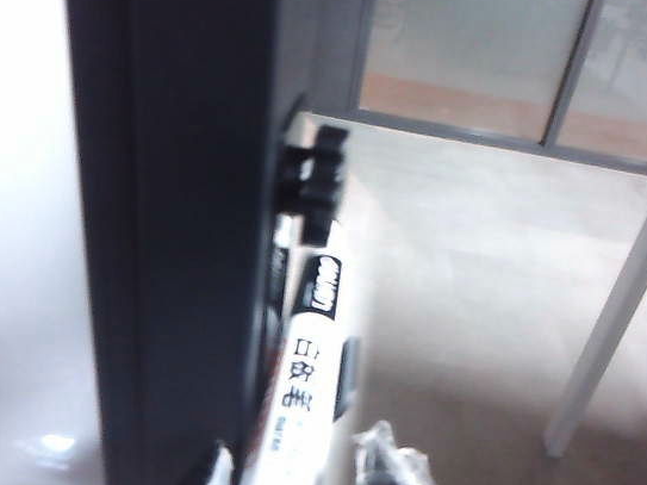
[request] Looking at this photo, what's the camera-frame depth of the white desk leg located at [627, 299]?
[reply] I'd say 97 cm.
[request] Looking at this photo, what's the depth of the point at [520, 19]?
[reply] I'd say 245 cm.
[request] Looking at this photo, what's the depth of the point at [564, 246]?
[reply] I'd say 201 cm.
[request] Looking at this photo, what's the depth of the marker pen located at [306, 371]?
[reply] I'd say 11 cm.
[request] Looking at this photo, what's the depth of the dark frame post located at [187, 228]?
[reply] I'd say 9 cm.
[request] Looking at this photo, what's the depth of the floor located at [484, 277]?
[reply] I'd say 177 cm.
